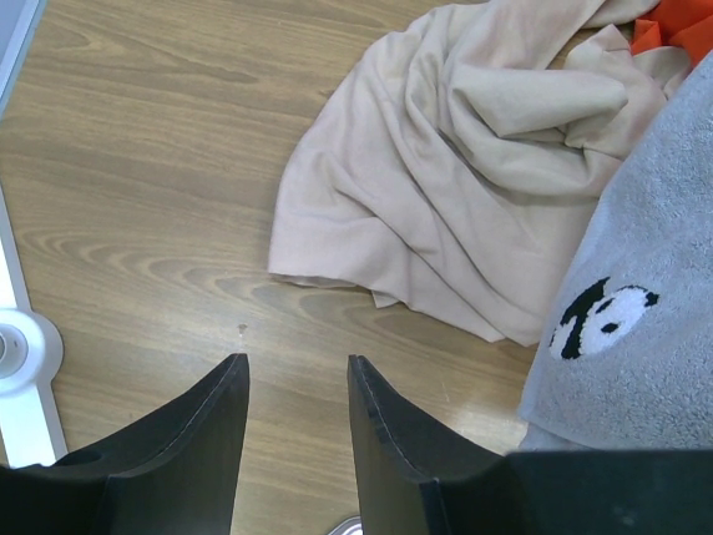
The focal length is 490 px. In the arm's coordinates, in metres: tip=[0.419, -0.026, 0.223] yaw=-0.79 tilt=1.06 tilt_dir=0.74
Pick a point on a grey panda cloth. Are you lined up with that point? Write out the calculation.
Grey panda cloth: at (620, 379)
Going straight down, the gripper lands at: (287, 384)
Gap right in the image ≈ 0.124 m
Gap up in the image ≈ -0.003 m
Image right, in the arm's axes = (cos(yaw), sin(yaw)) = (cos(-0.79), sin(-0.79)) = (0.704, -0.710)
Image up, in the arm's axes = (-sin(yaw), cos(yaw)) = (0.710, 0.704)
Move = gap right × image right + gap up × image up = 0.124 × (0.704, -0.710) + (-0.003) × (0.710, 0.704) = (0.085, -0.090) m
New position = tip + move = (0.419, -0.026) + (0.085, -0.090) = (0.504, -0.116) m
Length of the move = √(0.085² + (-0.090)²) = 0.124 m
Lined up (within 0.02 m)? 0.124 ≥ 0.02, so no
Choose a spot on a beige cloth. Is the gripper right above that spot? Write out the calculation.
Beige cloth: at (443, 183)
Going straight down, the gripper lands at: (287, 384)
Gap right in the image ≈ 0.108 m
Gap up in the image ≈ 0.139 m
Image right, in the arm's axes = (cos(yaw), sin(yaw)) = (cos(-0.79), sin(-0.79)) = (0.704, -0.710)
Image up, in the arm's axes = (-sin(yaw), cos(yaw)) = (0.710, 0.704)
Move = gap right × image right + gap up × image up = 0.108 × (0.704, -0.710) + 0.139 × (0.710, 0.704) = (0.175, 0.021) m
New position = tip + move = (0.419, -0.026) + (0.175, 0.021) = (0.594, -0.005) m
Length of the move = √(0.175² + 0.021²) = 0.176 m
Lined up (within 0.02 m)? 0.176 ≥ 0.02, so no
